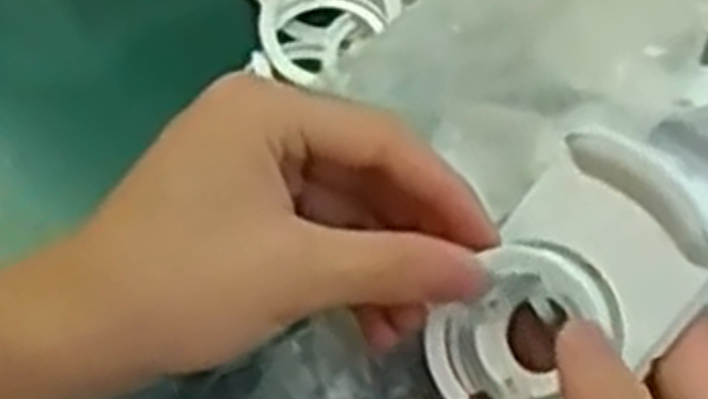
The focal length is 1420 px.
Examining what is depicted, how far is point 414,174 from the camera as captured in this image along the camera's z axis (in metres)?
0.402

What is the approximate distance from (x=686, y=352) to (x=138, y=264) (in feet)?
0.482

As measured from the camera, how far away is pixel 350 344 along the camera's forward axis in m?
0.441

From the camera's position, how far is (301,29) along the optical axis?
0.519 m

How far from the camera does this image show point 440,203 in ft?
1.327

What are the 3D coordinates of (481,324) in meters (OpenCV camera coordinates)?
(0.036, 0.036, 0.421)

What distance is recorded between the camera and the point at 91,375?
1.227 feet

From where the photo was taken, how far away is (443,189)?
402mm

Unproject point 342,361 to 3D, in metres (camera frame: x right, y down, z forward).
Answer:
(-0.004, 0.049, 0.440)

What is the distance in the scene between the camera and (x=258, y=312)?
0.375m

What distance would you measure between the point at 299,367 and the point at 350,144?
8.2 centimetres

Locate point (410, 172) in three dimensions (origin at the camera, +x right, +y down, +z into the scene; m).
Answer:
(0.015, -0.008, 0.401)

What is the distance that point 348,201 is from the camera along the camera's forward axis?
1.382 ft

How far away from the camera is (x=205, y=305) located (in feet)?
1.222
